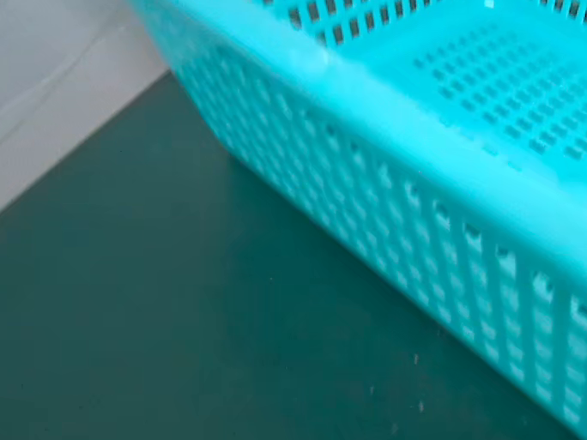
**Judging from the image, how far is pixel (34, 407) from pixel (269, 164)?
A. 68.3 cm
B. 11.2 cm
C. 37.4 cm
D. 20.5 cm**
B

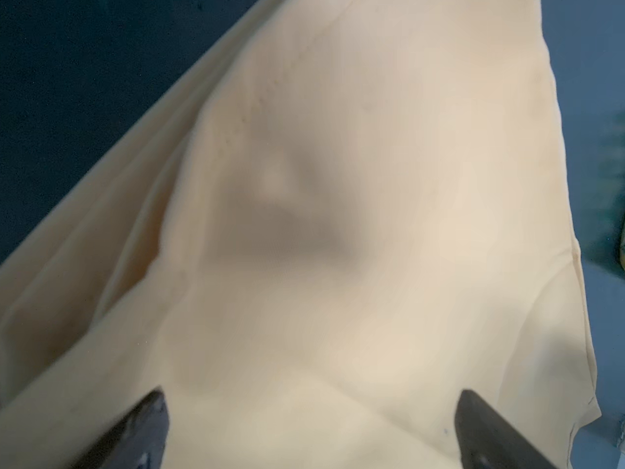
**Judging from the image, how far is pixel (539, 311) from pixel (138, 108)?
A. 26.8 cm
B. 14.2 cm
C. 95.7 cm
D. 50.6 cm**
A

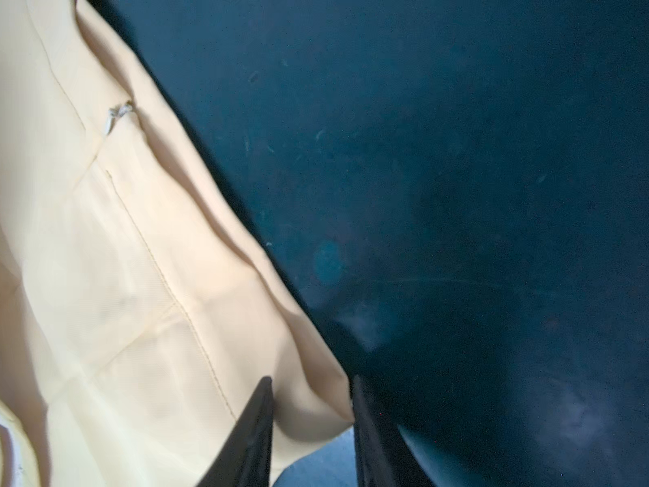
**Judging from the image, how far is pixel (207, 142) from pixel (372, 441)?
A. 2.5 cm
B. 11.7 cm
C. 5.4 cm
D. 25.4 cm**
B

